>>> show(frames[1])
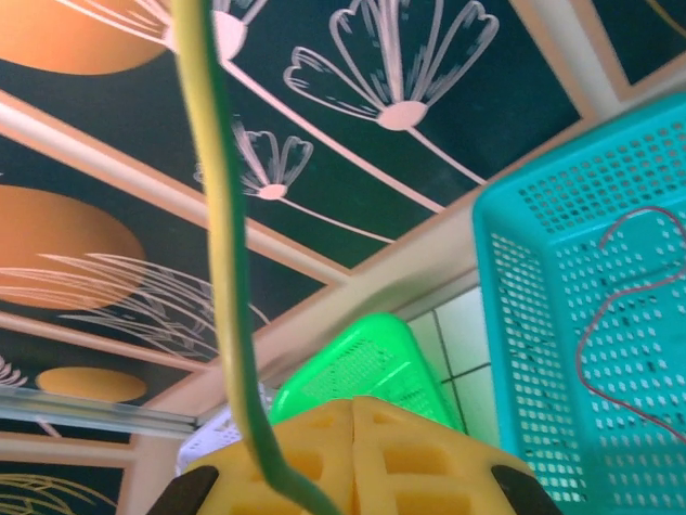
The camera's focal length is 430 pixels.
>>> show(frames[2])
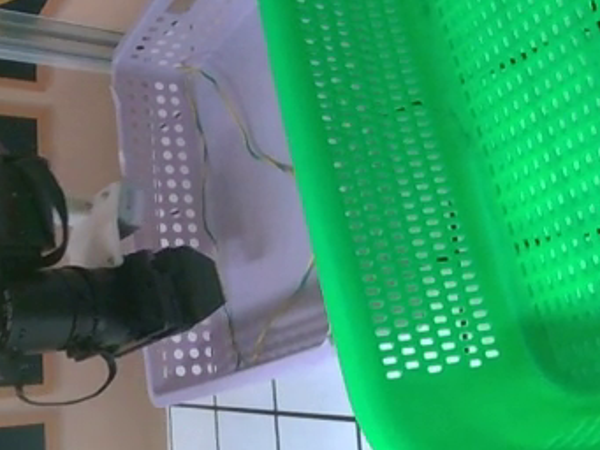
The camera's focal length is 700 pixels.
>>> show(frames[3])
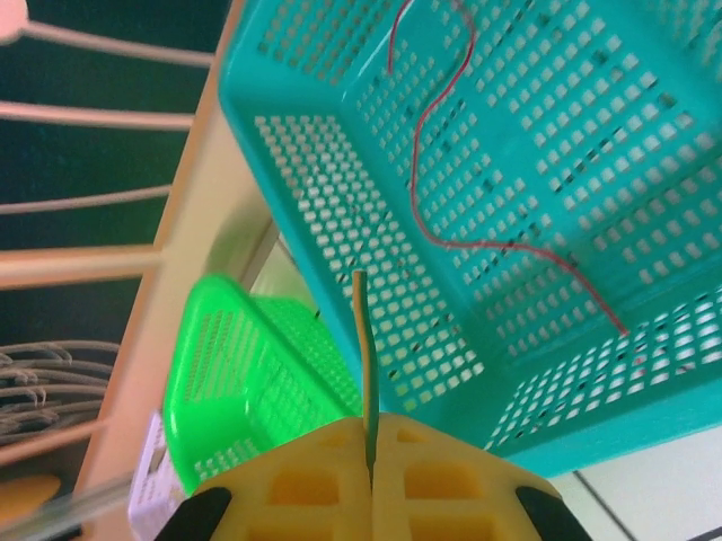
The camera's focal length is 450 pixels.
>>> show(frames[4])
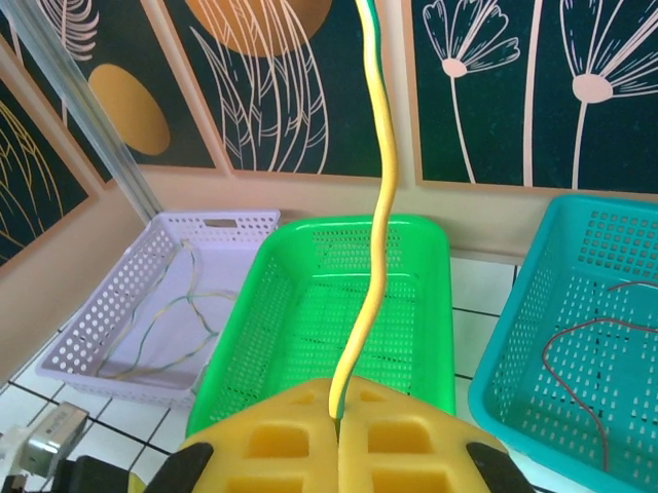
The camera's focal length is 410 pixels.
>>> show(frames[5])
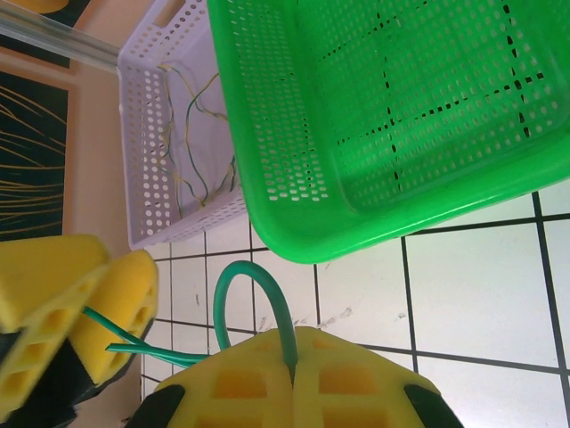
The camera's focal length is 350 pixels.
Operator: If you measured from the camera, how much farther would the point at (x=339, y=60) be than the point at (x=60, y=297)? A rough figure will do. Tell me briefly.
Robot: 10 in, approximately.
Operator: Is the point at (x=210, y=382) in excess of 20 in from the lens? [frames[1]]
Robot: yes
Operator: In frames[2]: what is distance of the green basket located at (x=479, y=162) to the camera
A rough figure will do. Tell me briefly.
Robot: 16 in or so.
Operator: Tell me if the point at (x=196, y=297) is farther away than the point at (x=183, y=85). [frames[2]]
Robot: no
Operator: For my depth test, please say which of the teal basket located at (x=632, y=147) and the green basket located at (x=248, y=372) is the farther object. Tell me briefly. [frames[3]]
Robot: Looks like the green basket.
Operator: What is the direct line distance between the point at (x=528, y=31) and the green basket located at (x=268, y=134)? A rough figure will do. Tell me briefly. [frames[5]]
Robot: Around 8 in.
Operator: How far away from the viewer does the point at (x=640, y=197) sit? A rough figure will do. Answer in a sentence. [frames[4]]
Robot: The depth is 20 in.
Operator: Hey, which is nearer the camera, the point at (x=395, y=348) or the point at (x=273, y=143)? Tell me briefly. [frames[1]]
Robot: The point at (x=273, y=143), it seems.
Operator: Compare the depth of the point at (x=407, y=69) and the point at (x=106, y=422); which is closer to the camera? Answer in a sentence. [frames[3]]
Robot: The point at (x=407, y=69) is closer to the camera.
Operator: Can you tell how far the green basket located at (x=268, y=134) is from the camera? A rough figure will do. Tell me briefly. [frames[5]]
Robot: Approximately 13 in.
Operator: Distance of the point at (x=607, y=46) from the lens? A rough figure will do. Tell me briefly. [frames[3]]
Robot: 10 in from the camera.
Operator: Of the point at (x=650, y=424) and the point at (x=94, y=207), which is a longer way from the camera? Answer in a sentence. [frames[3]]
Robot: The point at (x=94, y=207) is the farther one.
